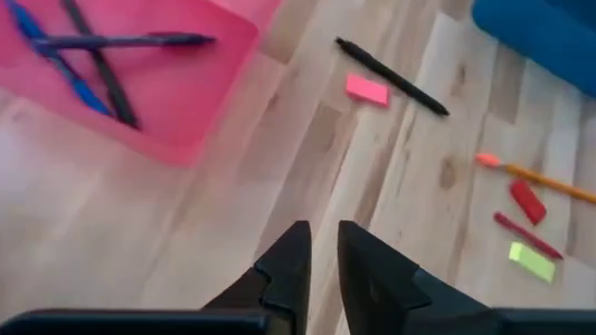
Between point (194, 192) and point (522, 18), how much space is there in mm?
416

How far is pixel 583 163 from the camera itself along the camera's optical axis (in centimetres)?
43.5

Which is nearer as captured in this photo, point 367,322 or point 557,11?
point 367,322

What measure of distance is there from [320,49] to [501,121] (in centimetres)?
22.7

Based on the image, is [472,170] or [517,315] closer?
[517,315]

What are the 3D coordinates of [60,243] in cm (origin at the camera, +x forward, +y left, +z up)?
(26.3, 17.5, -5.7)

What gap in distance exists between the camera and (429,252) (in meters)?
0.343

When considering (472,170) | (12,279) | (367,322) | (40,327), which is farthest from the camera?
(472,170)

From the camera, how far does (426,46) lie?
0.423 m

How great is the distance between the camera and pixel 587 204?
1.365ft

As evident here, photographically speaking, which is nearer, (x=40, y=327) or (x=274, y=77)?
(x=40, y=327)

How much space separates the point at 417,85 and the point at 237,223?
0.249 m

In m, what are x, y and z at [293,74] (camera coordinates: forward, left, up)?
(0.362, 0.005, 0.092)

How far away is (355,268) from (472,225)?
32.7cm

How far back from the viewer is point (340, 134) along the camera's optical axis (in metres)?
0.356

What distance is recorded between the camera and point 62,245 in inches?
10.36

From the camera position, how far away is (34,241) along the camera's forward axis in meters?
0.259

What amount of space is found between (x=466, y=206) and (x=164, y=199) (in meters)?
0.292

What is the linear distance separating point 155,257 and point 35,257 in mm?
82

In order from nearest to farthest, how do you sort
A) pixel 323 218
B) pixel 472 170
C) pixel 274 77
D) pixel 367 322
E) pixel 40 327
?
1. pixel 40 327
2. pixel 367 322
3. pixel 323 218
4. pixel 274 77
5. pixel 472 170

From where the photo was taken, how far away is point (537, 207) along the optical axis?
388mm

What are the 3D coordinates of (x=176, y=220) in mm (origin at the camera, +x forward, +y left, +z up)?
(291, 98, -43)

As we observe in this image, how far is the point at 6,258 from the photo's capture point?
0.825ft
